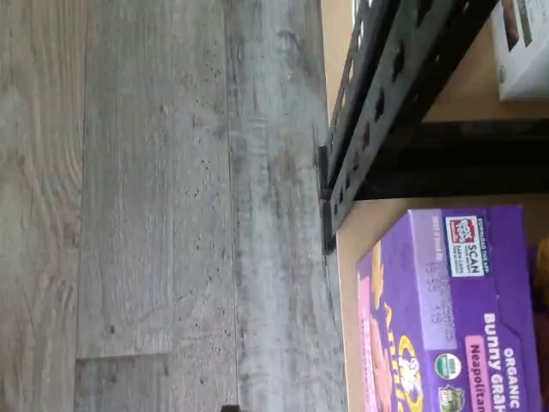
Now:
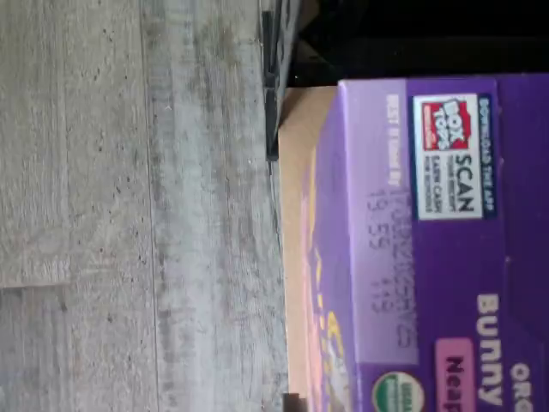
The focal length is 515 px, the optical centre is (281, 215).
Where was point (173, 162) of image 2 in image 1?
[251, 256]
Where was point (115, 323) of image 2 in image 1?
[206, 384]
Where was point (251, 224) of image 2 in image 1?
[312, 304]
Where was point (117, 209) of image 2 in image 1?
[209, 293]
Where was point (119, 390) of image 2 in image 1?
out of view
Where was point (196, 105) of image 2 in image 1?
[268, 213]
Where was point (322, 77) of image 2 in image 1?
[367, 194]
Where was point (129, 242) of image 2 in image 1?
[217, 319]
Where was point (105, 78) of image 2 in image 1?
[203, 195]
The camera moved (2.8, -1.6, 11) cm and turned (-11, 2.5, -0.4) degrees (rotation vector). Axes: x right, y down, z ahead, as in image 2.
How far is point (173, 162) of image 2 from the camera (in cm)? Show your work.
Same point in image 1: (251, 256)
Lens distortion: small
Corrected for the turn = (251, 256) rotated by (11, -2.5, 0.4) degrees = (228, 156)
Shift in x = 228 - 173 = 55 px
Pixels from centre = 228 - 281 = -53 px
Depth = (focal length · move right - pixels from centre · move ahead) / shift = (515 · 2.8 - (-53) · 11) / 55 = (1442 - (-583)) / 55 = 2025 / 55 = 36.8 cm
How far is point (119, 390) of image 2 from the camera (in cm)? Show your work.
Same point in image 1: out of view, so can't triangulate
Estimated depth ≈ 36.0 cm
